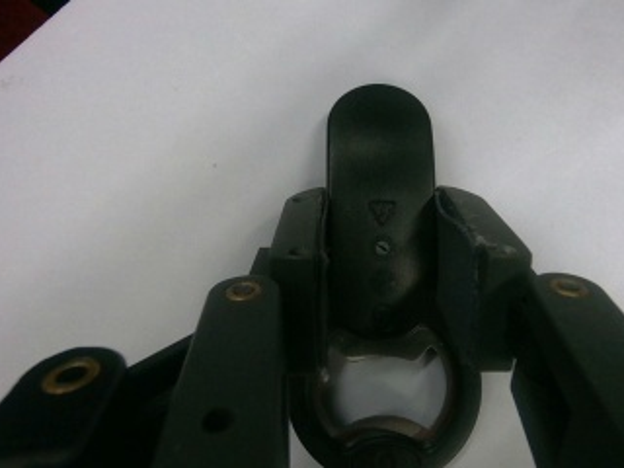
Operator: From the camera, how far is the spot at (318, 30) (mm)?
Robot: 121 millimetres
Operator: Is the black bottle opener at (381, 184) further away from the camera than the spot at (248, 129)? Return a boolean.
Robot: false
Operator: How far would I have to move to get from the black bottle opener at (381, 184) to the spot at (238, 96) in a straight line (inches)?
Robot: 2.1 inches
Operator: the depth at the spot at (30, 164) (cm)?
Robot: 12.7 centimetres
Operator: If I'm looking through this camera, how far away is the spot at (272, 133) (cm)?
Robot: 11.8 centimetres
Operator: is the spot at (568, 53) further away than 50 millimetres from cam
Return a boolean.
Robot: true
